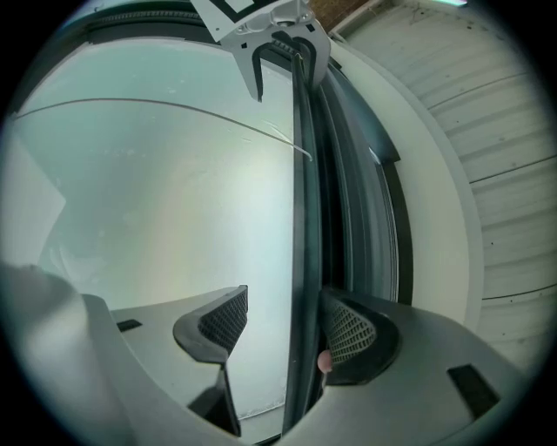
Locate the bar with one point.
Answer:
(305,219)

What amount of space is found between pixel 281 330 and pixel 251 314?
54 mm

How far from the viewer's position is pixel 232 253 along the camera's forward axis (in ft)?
0.45

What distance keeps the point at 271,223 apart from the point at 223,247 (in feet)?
0.22

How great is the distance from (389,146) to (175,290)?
917mm

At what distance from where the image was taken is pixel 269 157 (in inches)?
7.32

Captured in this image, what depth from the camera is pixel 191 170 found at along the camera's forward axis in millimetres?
126

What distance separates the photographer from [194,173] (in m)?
0.13

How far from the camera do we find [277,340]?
0.14 meters

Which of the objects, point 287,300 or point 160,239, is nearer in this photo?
point 160,239

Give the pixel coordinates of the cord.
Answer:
[175,104]

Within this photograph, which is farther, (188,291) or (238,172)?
(238,172)

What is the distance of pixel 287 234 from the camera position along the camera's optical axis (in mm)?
179

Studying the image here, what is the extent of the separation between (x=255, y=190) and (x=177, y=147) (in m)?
0.11

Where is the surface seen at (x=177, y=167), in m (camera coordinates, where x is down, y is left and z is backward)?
(-0.062, 0.115, -0.117)

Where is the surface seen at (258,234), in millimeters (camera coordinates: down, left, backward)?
(14, 26, -158)

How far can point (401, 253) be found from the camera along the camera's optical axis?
0.51 m

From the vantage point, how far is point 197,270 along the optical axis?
0.12 metres

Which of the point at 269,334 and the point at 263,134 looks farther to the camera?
the point at 263,134
